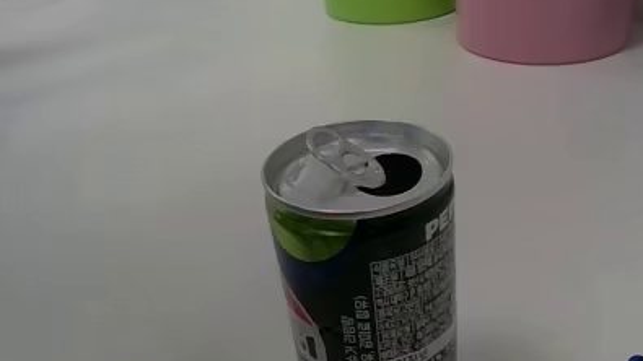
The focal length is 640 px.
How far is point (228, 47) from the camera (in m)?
0.600
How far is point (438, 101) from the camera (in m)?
0.464
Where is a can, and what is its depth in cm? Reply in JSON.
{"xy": [362, 303], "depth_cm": 16.8}
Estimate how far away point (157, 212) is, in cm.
35.9
